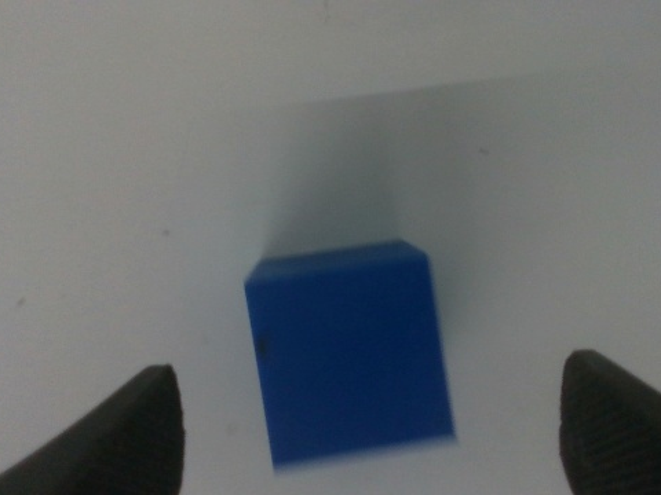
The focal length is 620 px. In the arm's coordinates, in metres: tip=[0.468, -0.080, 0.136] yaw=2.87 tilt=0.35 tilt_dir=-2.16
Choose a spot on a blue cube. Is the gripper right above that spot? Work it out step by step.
Blue cube: at (343, 310)
Where the gripper would land: (351, 354)
Gap right in the image ≈ -0.001 m
Gap up in the image ≈ 0.012 m
Image right, in the arm's axes = (cos(yaw), sin(yaw)) = (cos(2.87), sin(2.87)) = (-0.963, 0.268)
Image up, in the arm's axes = (-sin(yaw), cos(yaw)) = (-0.268, -0.963)
Move = gap right * image right + gap up * image up = -0.001 * (-0.963, 0.268) + 0.012 * (-0.268, -0.963) = (-0.002, -0.012) m
New position = tip + move = (0.468, -0.080) + (-0.002, -0.012) = (0.466, -0.092) m
Distance to move = sqrt((-0.002)^2 + (-0.012)^2) = 0.012 m
Lined up (within 0.02 m)? 0.012 < 0.02, so yes
